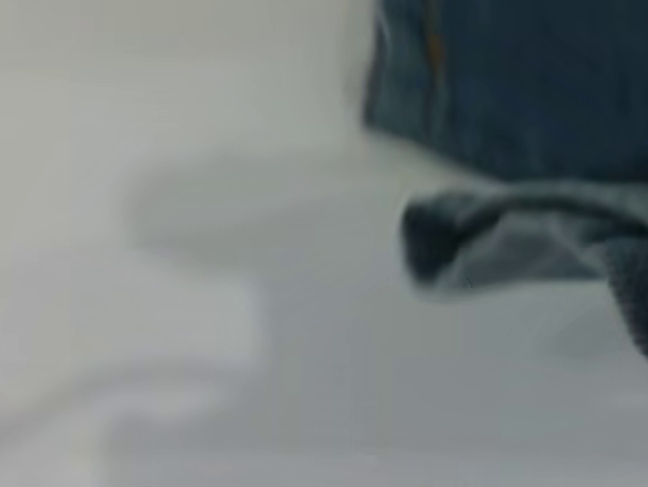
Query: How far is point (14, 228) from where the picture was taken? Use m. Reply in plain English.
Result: From the lens, point (14, 228) is about 0.230 m away.
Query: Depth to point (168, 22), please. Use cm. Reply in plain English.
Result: Point (168, 22) is at a depth of 23.5 cm.
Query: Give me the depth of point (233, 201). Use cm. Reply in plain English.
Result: In camera coordinates, point (233, 201) has a depth of 23.1 cm.
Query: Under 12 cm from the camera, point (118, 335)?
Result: no
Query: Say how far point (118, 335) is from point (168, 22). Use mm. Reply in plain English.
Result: The straight-line distance between point (118, 335) and point (168, 22) is 71 mm.
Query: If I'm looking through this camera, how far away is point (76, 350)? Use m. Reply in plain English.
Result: The camera is separated from point (76, 350) by 0.229 m.
